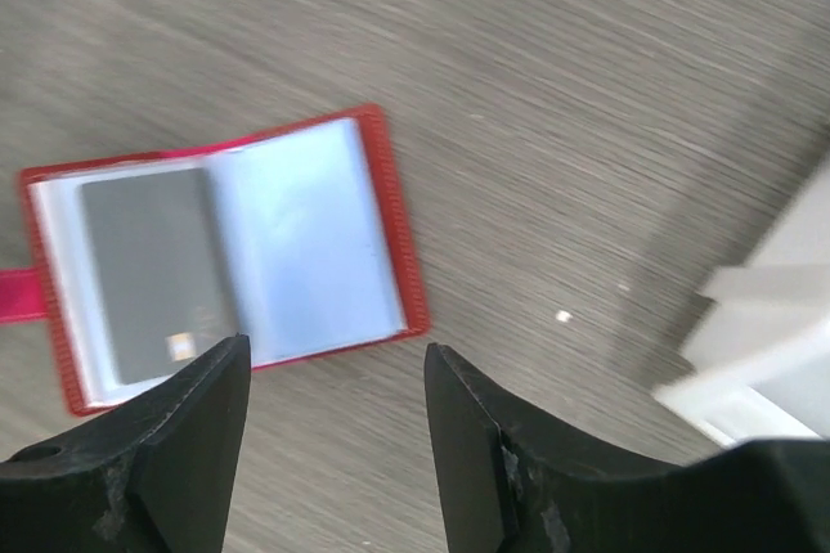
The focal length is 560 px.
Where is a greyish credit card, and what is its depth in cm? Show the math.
Position in the image: (156, 242)
Endpoints: (98, 285), (225, 260)
Span in pixels = √((225 - 98)² + (285 - 260)²) = 129 px
True span ≈ 5.3 cm
Distance from the camera = focal length · true span / span in pixels = 560 · 5.3 / 129 = 23.0 cm
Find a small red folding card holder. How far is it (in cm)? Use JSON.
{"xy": [209, 242], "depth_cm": 24.8}
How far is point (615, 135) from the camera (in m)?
0.243
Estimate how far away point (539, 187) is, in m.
0.245
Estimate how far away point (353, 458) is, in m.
0.253
